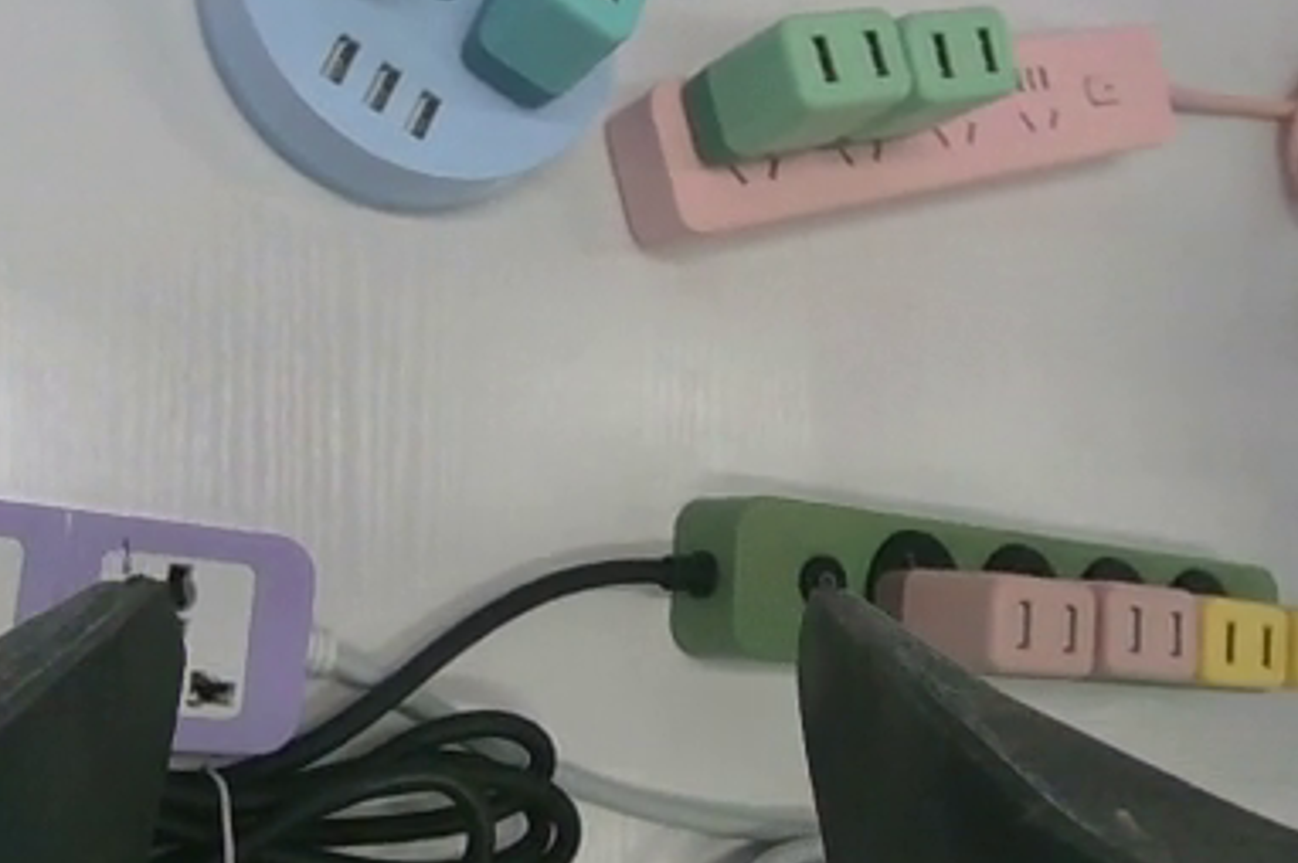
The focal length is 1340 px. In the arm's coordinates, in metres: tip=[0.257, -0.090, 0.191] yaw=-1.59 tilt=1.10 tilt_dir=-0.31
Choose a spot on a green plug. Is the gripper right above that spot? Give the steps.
Green plug: at (817, 76)
Spot straight below the gripper: (123, 620)
Gap right in the image ≈ 0.146 m
Gap up in the image ≈ 0.137 m
Image right, in the arm's axes = (cos(yaw), sin(yaw)) = (cos(-1.59), sin(-1.59)) = (-0.019, -1.000)
Image up, in the arm's axes = (-sin(yaw), cos(yaw)) = (1.000, -0.019)
Move = gap right × image right + gap up × image up = 0.146 × (-0.019, -1.000) + 0.137 × (1.000, -0.019) = (0.134, -0.149) m
New position = tip + move = (0.257, -0.090) + (0.134, -0.149) = (0.391, -0.239) m
Distance to move = √(0.134² + (-0.149)²) = 0.200 m
Lined up (within 0.02 m)? 0.200 ≥ 0.02, so no
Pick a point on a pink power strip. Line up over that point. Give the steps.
Pink power strip: at (1095, 100)
Spot straight below the gripper: (123, 620)
Gap right in the image ≈ 0.311 m
Gap up in the image ≈ 0.183 m
Image right, in the arm's axes = (cos(yaw), sin(yaw)) = (cos(-1.59), sin(-1.59)) = (-0.019, -1.000)
Image up, in the arm's axes = (-sin(yaw), cos(yaw)) = (1.000, -0.019)
Move = gap right × image right + gap up × image up = 0.311 × (-0.019, -1.000) + 0.183 × (1.000, -0.019) = (0.177, -0.314) m
New position = tip + move = (0.257, -0.090) + (0.177, -0.314) = (0.434, -0.404) m
Distance to move = √(0.177² + (-0.314)²) = 0.360 m
Lined up to begin with (within 0.02 m)? 0.360 ≥ 0.02, so no
